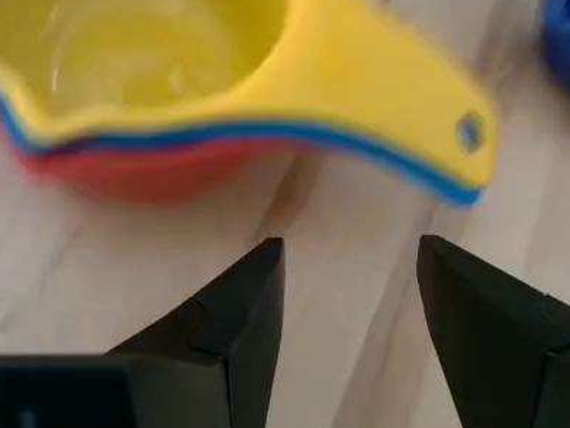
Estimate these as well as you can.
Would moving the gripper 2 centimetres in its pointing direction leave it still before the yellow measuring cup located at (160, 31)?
Yep.
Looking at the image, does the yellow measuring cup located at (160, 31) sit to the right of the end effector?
Nope.
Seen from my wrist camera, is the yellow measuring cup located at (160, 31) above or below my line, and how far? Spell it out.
Five centimetres up.
